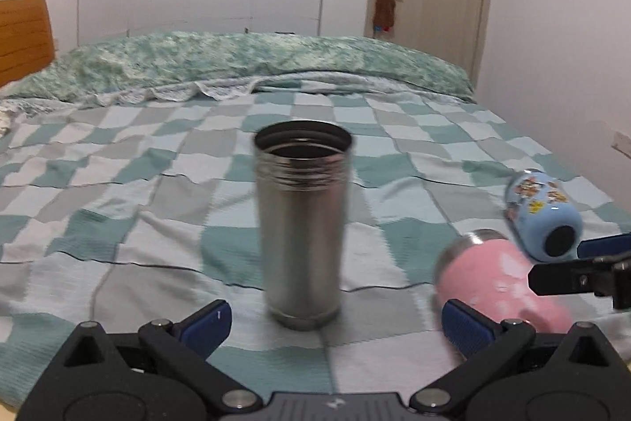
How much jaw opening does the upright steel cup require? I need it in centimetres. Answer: 5.6
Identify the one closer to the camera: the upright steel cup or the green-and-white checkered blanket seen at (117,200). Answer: upright steel cup
